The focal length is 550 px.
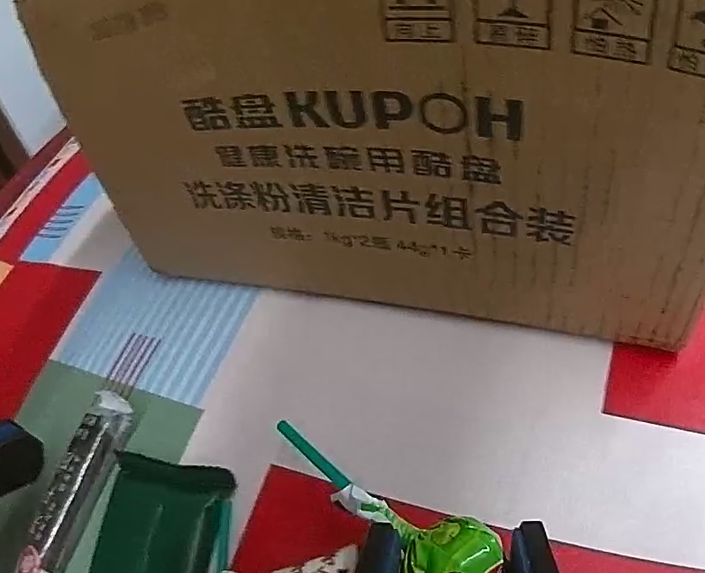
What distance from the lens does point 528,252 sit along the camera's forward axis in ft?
0.519

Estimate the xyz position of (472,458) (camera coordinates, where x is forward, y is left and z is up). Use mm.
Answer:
(164, -38, -55)

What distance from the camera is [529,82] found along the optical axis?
0.380 ft

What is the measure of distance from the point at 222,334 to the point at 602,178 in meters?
0.160

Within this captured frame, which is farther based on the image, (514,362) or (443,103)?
(514,362)

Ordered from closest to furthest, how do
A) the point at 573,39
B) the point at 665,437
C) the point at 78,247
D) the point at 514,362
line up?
1. the point at 573,39
2. the point at 665,437
3. the point at 514,362
4. the point at 78,247

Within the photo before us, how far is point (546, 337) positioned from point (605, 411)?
0.036m

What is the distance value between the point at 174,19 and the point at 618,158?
124 millimetres

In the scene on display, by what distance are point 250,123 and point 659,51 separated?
11.2 cm

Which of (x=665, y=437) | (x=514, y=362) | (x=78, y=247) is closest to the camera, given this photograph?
(x=665, y=437)

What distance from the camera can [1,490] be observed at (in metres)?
0.143

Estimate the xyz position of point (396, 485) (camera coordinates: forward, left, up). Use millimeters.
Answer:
(164, -13, -63)

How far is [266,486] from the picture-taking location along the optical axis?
0.573 feet

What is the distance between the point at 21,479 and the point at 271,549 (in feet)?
0.302

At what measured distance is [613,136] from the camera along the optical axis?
0.117 m

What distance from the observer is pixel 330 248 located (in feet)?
0.632

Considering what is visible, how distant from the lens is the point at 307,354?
0.678ft

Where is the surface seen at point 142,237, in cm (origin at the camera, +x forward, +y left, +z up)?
(23.1, 9.4, 2.4)

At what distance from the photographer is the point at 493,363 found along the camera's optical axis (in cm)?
18.5

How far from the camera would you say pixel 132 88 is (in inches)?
6.33

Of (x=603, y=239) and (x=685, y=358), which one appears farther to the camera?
(x=685, y=358)

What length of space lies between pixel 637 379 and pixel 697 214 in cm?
7.1
